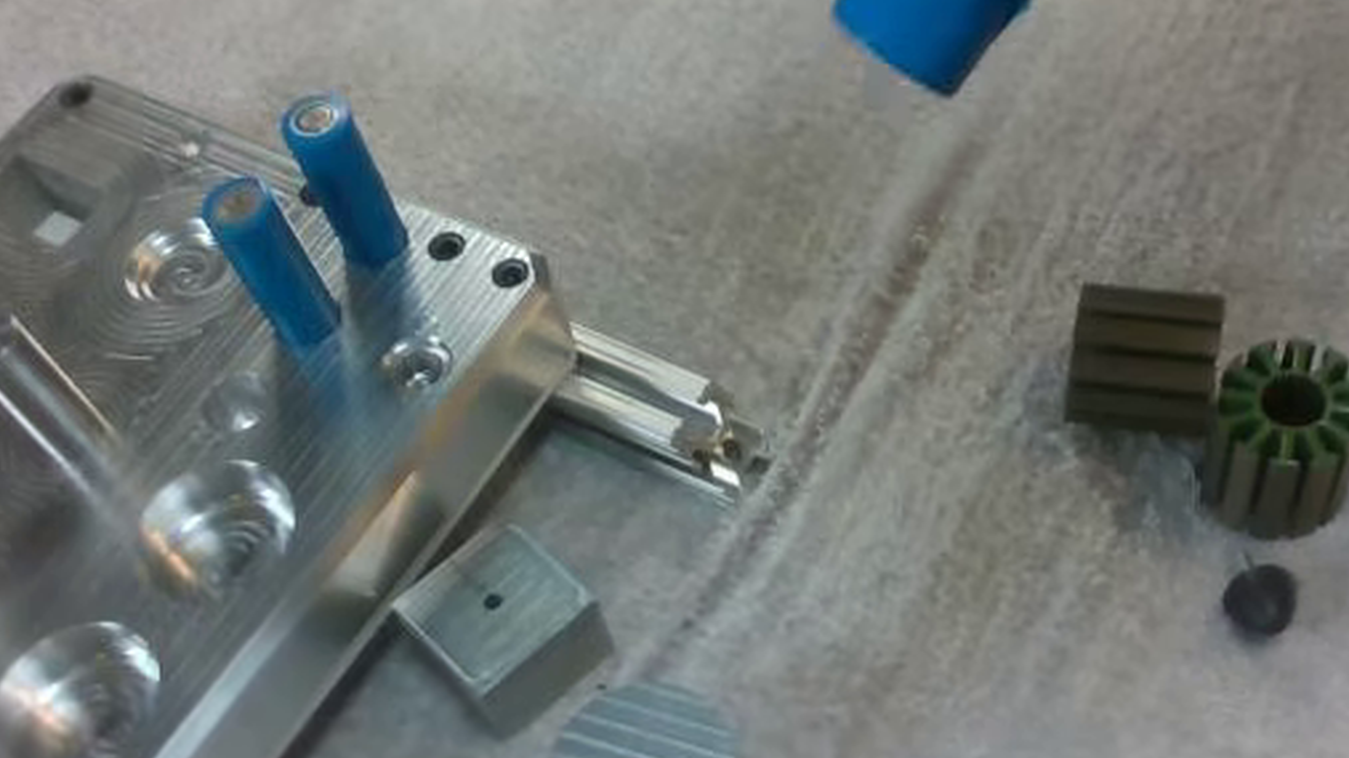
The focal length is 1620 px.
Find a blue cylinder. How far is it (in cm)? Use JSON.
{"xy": [320, 126], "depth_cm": 41.6}
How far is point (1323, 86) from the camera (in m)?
0.532
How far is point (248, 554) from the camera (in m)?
0.409
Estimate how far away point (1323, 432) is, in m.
0.425
